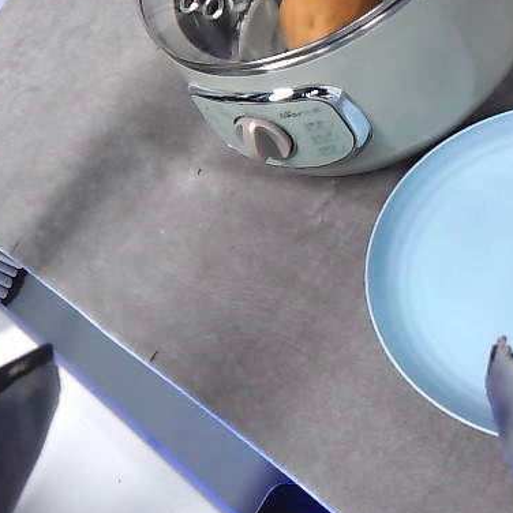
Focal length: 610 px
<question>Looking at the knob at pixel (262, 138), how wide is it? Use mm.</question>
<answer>38 mm</answer>
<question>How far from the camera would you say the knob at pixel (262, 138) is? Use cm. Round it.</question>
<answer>38 cm</answer>
